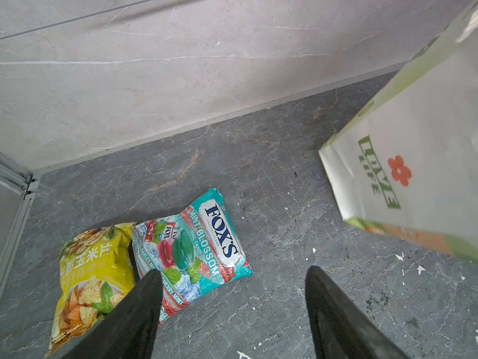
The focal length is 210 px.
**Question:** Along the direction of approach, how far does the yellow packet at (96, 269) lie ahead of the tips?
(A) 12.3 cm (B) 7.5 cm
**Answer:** A

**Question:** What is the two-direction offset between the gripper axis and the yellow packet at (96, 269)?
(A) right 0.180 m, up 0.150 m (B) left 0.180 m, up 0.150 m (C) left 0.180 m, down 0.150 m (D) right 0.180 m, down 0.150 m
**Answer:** C

